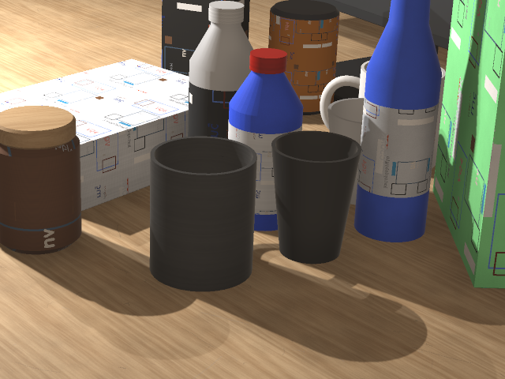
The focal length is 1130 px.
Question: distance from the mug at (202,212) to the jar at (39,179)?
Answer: 0.133 metres

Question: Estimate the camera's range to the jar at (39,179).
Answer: 0.857 metres

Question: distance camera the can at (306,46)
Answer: 1.184 metres

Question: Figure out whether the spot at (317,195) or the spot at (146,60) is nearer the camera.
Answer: the spot at (317,195)

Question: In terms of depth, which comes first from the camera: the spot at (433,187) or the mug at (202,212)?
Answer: the mug at (202,212)

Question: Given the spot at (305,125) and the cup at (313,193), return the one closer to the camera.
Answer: the cup at (313,193)

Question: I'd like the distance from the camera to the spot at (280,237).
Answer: 0.898 metres

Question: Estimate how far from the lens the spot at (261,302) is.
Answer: 0.830 metres

